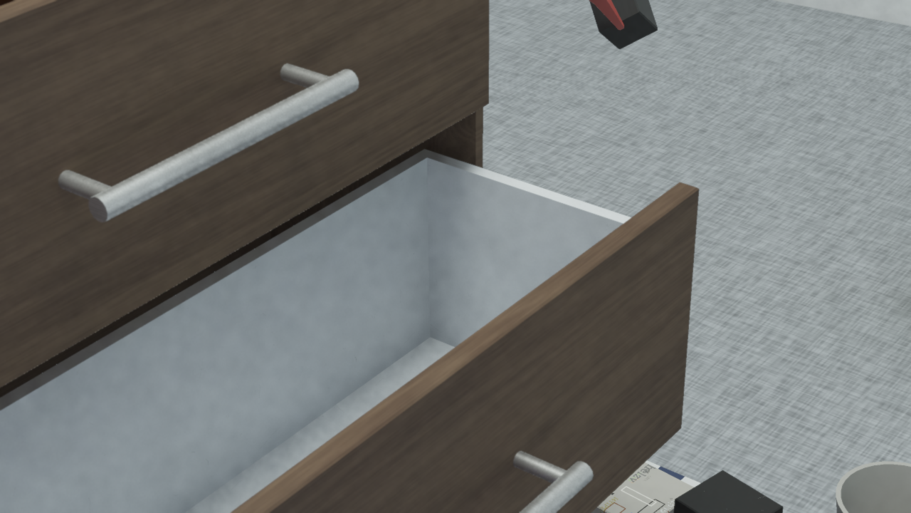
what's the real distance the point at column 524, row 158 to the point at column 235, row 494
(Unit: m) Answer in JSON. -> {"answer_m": 2.643}
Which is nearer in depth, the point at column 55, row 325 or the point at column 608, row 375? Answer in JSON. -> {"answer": "point at column 55, row 325"}
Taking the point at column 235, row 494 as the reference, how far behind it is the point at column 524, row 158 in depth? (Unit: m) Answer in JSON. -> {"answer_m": 2.609}
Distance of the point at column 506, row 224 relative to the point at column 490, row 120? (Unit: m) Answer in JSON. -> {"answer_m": 2.731}
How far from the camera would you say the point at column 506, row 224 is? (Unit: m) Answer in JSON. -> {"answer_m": 0.936}
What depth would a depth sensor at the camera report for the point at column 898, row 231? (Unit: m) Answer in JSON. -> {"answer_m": 3.208}
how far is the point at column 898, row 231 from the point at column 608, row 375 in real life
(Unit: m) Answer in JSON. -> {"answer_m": 2.499}
